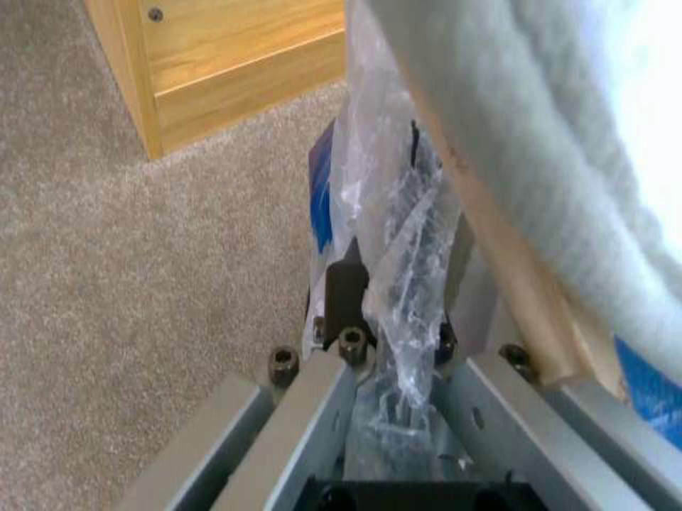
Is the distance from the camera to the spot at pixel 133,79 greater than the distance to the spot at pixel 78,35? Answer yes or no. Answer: No
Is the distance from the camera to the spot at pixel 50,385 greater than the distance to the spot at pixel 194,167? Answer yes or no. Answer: No
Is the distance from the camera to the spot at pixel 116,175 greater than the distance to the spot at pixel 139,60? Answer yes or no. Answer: Yes
